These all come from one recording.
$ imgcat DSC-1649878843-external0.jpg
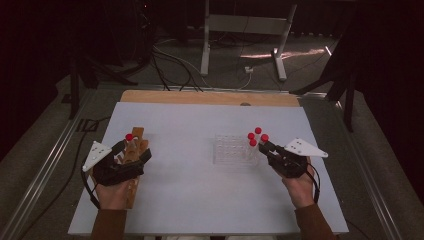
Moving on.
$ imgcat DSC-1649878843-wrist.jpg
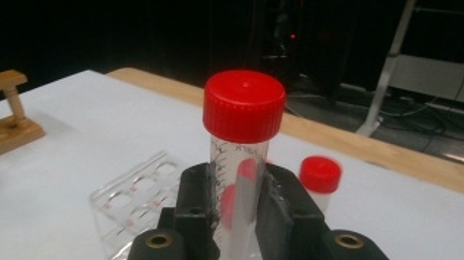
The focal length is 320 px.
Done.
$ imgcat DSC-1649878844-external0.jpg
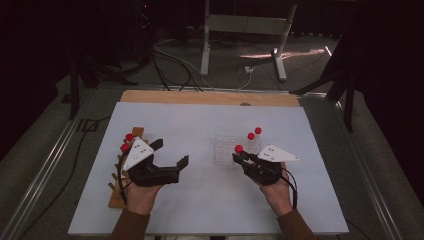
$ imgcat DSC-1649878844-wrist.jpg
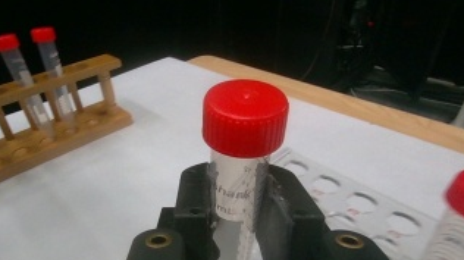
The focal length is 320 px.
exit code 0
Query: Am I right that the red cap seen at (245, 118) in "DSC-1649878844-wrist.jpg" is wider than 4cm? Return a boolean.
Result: False
